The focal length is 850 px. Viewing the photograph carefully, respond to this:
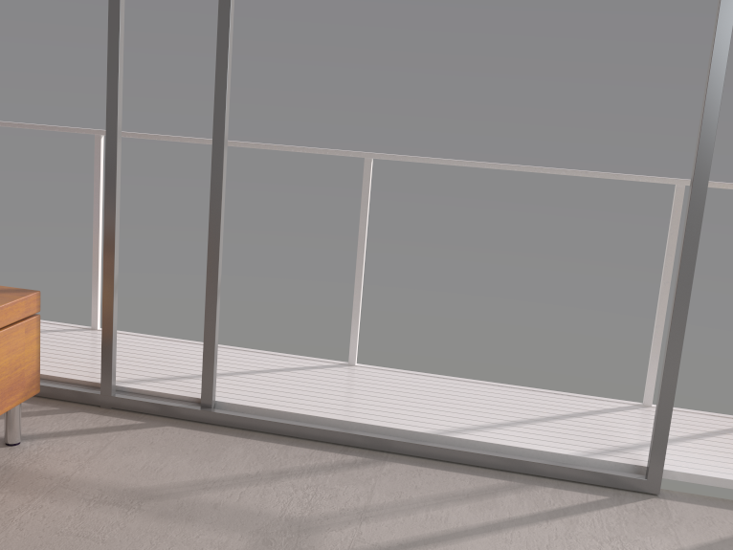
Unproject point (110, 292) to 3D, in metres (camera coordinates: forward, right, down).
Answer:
(3.35, -1.02, 0.07)

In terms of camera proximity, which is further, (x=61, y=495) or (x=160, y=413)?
(x=160, y=413)

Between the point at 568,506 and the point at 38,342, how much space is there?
1.96m

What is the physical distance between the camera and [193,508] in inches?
107

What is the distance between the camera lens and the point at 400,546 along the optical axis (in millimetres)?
2600

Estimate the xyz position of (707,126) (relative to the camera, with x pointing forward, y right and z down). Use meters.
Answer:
(2.85, 1.12, -0.49)

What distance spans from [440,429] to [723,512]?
1.03 metres

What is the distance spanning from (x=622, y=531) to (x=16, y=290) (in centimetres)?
223

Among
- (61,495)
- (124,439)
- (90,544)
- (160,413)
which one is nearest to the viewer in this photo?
(90,544)

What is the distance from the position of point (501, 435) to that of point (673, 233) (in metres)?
1.16

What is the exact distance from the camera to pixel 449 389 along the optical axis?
382cm

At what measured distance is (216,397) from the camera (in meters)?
3.48

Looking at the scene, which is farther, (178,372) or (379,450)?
(178,372)

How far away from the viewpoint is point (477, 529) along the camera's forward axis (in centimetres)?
275

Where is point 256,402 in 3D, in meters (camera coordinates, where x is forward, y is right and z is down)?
(3.47, -0.45, 0.52)

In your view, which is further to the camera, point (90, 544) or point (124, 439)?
point (124, 439)

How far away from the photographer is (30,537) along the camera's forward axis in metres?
2.45

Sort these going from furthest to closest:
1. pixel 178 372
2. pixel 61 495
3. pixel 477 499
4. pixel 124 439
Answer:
1. pixel 178 372
2. pixel 124 439
3. pixel 477 499
4. pixel 61 495

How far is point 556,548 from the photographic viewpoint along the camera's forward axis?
2679 millimetres

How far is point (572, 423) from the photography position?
140 inches

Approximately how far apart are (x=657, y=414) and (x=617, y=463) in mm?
266

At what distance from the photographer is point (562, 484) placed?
3141 millimetres

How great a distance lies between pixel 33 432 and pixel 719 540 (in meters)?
2.43
